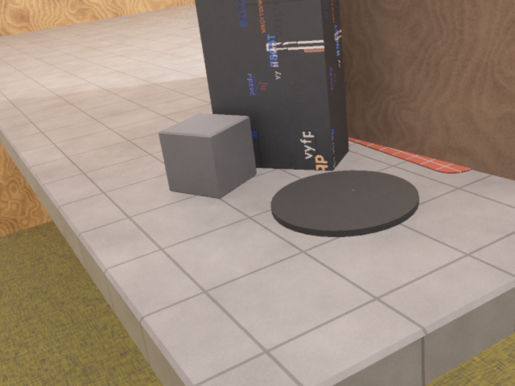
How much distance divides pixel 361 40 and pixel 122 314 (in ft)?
0.833

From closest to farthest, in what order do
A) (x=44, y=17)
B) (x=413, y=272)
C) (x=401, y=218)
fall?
(x=413, y=272) → (x=401, y=218) → (x=44, y=17)

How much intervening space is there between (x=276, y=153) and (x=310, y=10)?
0.102 metres

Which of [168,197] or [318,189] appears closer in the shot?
[318,189]

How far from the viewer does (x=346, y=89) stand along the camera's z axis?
44.5cm

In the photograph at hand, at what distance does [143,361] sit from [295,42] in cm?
103.2

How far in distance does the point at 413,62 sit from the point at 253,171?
0.428ft

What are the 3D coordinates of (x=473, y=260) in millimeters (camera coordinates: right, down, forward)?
(102, 32, 272)

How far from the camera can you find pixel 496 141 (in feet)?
1.150

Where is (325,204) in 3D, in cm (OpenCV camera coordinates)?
(4.0, 0.7, 34.1)

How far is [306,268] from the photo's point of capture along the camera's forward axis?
0.284 metres

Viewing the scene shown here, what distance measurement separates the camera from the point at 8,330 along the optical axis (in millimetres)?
1433

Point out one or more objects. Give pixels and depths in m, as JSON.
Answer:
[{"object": "cube", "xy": [208, 154], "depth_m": 0.367}]

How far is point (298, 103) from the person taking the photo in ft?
1.278

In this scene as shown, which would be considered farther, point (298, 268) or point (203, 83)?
point (203, 83)

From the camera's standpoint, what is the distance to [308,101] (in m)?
0.386

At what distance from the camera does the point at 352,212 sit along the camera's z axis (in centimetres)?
32.6

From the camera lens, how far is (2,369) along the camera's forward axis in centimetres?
128.9
